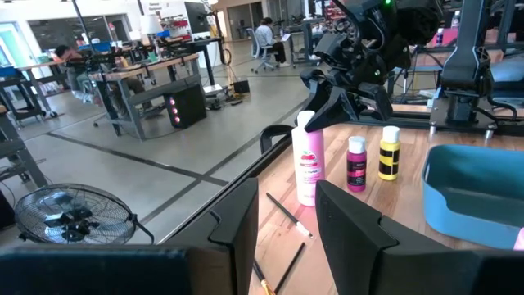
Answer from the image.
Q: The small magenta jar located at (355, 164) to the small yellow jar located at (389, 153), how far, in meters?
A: A string stretched from the small magenta jar located at (355, 164) to the small yellow jar located at (389, 153) would measure 0.071 m.
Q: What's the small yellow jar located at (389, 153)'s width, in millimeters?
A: Edge to edge, the small yellow jar located at (389, 153) spans 33 mm.
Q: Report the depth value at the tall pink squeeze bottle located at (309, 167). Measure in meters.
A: The camera is separated from the tall pink squeeze bottle located at (309, 167) by 0.426 m.
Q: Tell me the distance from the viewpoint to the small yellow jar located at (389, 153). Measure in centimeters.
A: The small yellow jar located at (389, 153) is at a depth of 47.2 cm.
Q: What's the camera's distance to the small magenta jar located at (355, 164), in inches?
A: The distance between the lens and the small magenta jar located at (355, 164) is 17.9 in.
